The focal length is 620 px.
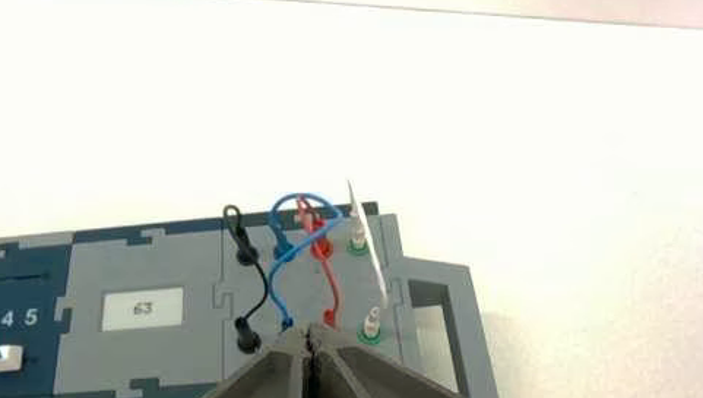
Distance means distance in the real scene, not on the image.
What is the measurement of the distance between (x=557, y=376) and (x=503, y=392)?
38 mm

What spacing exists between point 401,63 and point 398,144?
0.093m

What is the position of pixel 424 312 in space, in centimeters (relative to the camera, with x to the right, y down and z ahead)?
(4.8, 7.7, 42.5)

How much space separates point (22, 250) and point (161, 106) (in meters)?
0.223

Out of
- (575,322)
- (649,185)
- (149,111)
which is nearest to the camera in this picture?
(575,322)

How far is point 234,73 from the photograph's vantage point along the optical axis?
58.5 centimetres

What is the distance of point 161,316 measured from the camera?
1.168 ft

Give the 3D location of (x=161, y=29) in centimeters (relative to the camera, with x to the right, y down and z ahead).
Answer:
(-19.3, -17.1, 62.0)

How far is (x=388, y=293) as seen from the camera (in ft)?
1.193

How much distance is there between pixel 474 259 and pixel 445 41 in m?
0.228

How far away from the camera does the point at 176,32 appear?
616mm

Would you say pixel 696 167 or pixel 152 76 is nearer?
pixel 696 167

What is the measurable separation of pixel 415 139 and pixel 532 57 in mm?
139

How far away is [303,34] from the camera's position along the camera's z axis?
0.612m

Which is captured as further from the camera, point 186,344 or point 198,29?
point 198,29

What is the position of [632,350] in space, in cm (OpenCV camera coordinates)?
(18.6, 10.2, 43.8)

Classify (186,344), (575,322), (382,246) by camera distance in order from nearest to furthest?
(186,344) → (382,246) → (575,322)

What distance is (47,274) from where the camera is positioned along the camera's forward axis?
371 millimetres

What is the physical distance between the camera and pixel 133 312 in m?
0.358

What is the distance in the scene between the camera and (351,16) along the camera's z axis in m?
0.624

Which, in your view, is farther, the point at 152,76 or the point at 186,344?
the point at 152,76

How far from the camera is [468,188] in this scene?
1.678 ft

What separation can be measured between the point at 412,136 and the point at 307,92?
0.345 ft
